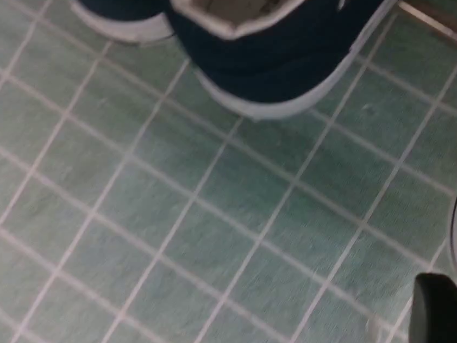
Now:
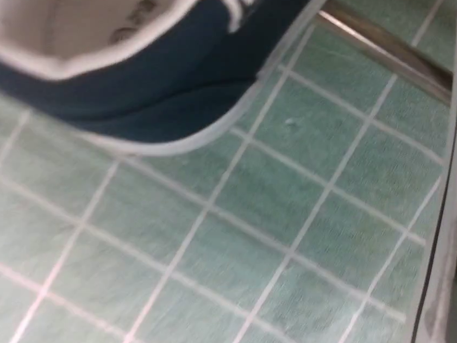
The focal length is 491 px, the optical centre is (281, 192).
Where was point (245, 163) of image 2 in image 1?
[327, 144]
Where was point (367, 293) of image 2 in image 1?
[431, 262]
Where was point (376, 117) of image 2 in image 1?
[442, 101]
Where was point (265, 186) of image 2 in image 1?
[343, 165]
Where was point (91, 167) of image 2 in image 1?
[205, 148]
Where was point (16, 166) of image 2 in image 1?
[144, 150]
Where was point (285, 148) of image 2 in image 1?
[360, 133]
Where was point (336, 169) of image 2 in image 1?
[405, 148]
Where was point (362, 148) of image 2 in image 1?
[427, 132]
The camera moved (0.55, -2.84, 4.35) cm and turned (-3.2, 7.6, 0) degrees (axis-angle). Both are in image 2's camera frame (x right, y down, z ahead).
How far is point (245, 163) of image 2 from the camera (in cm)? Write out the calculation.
Match in image 1: (327, 144)
Lens distortion: small
With the camera's turn undone = (327, 144) rotated by (3.2, -7.6, 0) degrees = (262, 116)
Shift in y = 116 − 163 = -47 px
Pixels from centre = 116 − 192 = -76 px
Depth = (focal length × move down − pixels from centre × move ahead) ÷ shift = (491 × (-2.84) − (-76) × 4.35) ÷ (-47) = (-1394.44 − (-330.6)) ÷ (-47) = -1063.84 ÷ (-47) = 22.6 cm
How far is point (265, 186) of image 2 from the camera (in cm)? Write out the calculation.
Match in image 1: (343, 165)
Lens distortion: small
With the camera's turn undone = (343, 165) rotated by (3.2, -7.6, 0) degrees = (278, 138)
Shift in y = 138 − 186 = -48 px
Pixels from centre = 138 − 192 = -54 px
Depth = (focal length × move down − pixels from centre × move ahead) ÷ shift = (491 × (-2.84) − (-54) × 4.35) ÷ (-48) = (-1394.44 − (-234.9)) ÷ (-48) = -1159.54 ÷ (-48) = 24.2 cm
